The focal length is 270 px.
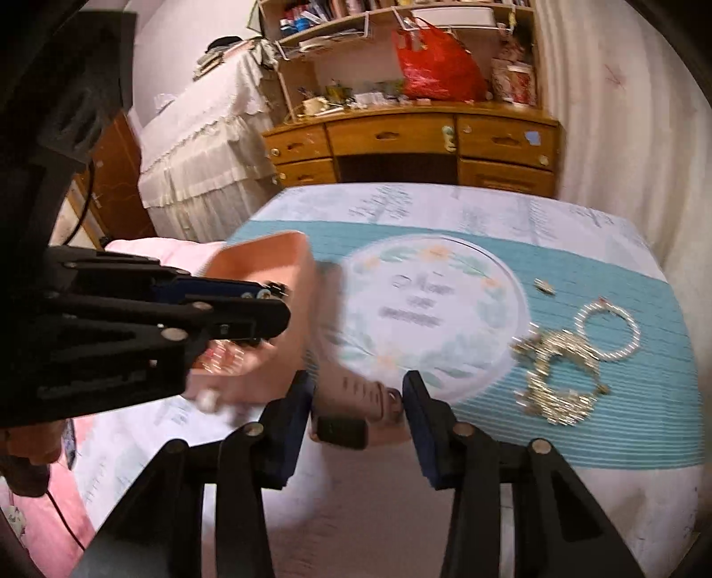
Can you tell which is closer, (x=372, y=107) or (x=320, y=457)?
(x=320, y=457)

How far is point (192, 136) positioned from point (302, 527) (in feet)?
5.776

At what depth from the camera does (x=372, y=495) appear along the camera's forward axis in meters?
0.140

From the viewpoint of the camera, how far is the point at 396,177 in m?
0.952

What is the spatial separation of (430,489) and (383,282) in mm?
190

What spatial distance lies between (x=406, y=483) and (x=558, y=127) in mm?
961

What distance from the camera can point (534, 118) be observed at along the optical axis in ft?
1.798

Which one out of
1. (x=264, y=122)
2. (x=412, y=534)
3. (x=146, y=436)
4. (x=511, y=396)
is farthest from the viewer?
(x=264, y=122)

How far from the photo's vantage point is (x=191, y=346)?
0.245 feet

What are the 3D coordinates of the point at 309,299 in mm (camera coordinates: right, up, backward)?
(-45, 6, -253)

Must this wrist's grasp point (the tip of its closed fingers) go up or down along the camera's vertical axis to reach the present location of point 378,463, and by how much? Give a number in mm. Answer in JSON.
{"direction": "down", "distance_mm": 64}

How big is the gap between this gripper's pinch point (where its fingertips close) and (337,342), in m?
0.101

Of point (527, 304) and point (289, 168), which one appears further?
point (289, 168)

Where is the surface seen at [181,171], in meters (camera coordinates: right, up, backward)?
(-1.054, 0.808, -1.241)

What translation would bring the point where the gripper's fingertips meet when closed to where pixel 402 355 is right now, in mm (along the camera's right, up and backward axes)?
(34, -2, -77)

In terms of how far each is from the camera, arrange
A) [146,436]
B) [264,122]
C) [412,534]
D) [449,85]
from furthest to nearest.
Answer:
[264,122] → [449,85] → [146,436] → [412,534]

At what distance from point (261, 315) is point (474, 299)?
18.3 cm

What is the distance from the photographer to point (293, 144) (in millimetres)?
1002

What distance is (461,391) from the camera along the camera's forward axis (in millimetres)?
175

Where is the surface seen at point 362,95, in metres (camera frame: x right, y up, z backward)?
(0.023, 0.927, -0.934)

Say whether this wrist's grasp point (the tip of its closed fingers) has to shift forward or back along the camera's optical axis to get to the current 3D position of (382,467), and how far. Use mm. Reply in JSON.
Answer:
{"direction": "forward", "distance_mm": 22}

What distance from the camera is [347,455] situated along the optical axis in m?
0.161

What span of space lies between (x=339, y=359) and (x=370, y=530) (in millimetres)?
133

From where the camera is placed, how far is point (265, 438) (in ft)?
0.242

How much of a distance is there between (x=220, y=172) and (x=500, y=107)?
1.283 meters

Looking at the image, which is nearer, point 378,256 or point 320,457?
point 320,457

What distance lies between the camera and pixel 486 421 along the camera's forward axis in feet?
0.511
